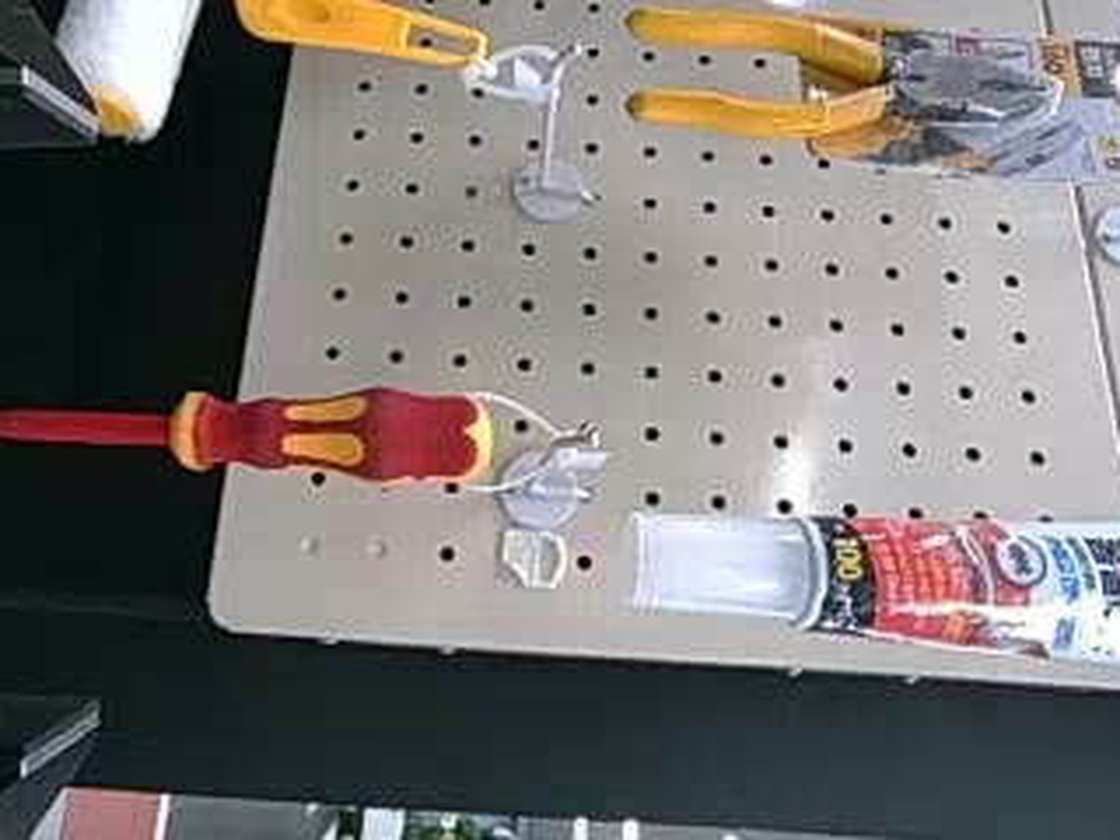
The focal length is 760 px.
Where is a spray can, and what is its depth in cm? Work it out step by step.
Location: (1062, 589)
Opposite edges: (912, 641), (914, 522)
Apparent size = sqrt((914 - 912)^2 + (641 - 522)^2) = 119 px
Real size: about 3.6 cm
Distance = focal length * real size / apparent size = 760 * 3.6 / 119 = 23.0 cm
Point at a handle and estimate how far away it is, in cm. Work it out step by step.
Location: (386, 435)
Opposite edges: (173, 435), (491, 435)
Apparent size = 491 - 173 = 318 px
Real size: about 10.1 cm
Distance = focal length * real size / apparent size = 760 * 10.1 / 318 = 24.1 cm
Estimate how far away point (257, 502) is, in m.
0.329
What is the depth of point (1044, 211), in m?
0.374
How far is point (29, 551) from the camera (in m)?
0.353
